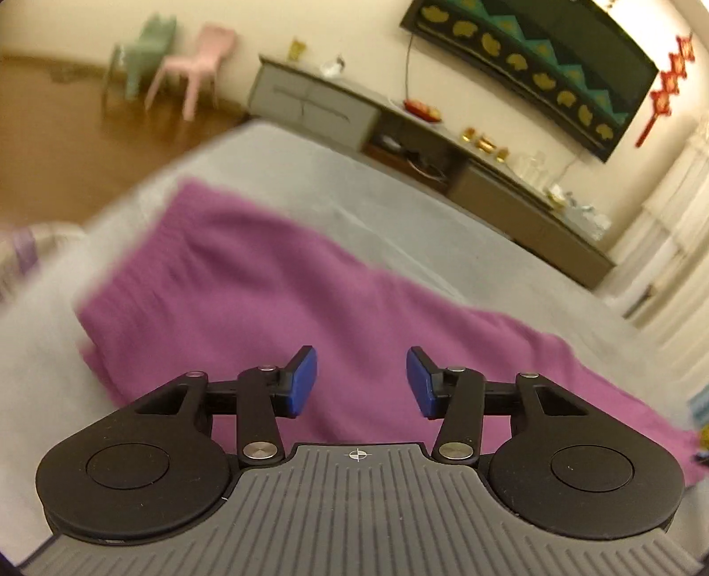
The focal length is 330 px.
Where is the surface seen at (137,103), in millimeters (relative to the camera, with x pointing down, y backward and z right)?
(-1080, -1432, -1304)

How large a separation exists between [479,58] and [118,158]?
5.870 ft

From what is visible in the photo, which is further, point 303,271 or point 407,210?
point 407,210

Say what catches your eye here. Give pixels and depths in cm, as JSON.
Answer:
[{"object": "purple trousers", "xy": [275, 284], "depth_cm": 21.3}]

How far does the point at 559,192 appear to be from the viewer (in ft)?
5.649

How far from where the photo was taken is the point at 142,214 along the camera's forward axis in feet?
0.800

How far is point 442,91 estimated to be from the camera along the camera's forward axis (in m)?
1.582

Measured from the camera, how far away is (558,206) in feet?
5.595

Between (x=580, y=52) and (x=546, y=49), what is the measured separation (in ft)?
0.756

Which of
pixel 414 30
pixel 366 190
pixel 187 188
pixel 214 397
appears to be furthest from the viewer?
pixel 414 30

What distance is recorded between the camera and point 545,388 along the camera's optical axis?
0.082 meters

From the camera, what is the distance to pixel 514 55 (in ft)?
4.208

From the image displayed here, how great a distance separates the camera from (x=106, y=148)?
3.387 ft

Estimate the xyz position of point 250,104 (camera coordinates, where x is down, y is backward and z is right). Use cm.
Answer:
(-92.5, -144.2, -53.6)

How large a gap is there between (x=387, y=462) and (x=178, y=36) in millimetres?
2498

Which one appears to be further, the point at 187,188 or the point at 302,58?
the point at 302,58

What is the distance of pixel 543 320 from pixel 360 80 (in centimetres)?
172.0

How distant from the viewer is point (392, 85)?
160.8 centimetres
